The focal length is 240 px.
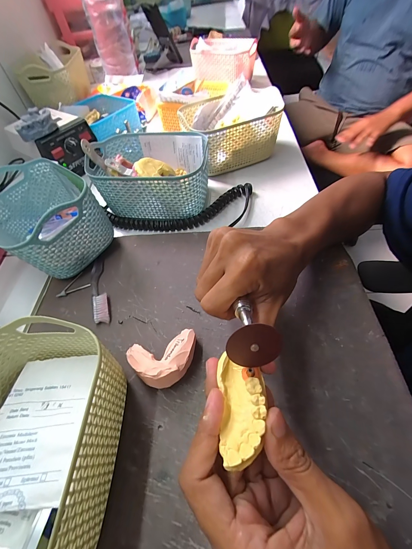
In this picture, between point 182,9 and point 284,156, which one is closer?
point 284,156

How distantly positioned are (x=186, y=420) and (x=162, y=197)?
268 millimetres

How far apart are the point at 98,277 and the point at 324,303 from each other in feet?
0.925

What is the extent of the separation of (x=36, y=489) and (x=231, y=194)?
388 millimetres

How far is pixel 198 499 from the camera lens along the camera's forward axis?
4.72 inches

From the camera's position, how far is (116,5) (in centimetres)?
57.2

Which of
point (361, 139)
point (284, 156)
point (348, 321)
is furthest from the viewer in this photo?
point (361, 139)

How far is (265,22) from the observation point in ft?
5.949

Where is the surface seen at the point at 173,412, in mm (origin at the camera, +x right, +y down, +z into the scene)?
(-30, 128, 226)

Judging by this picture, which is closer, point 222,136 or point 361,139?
point 222,136

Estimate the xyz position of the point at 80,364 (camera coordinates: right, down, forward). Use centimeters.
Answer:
(-11.7, 8.4, 22.8)

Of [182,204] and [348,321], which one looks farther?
[182,204]

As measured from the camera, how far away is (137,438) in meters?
0.216

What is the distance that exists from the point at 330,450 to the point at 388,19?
4.024ft

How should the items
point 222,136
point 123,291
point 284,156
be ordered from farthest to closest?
point 284,156 > point 222,136 > point 123,291

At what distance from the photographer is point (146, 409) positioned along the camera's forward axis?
230 millimetres

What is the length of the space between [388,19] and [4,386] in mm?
1320

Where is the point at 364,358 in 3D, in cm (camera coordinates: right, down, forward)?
(15.6, 8.3, 24.1)

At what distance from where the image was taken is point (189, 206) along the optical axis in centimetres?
35.2

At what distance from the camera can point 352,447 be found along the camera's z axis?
0.201 m

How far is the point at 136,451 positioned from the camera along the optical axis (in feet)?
0.692

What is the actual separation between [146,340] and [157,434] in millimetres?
90

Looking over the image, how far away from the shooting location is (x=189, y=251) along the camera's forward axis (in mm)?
339
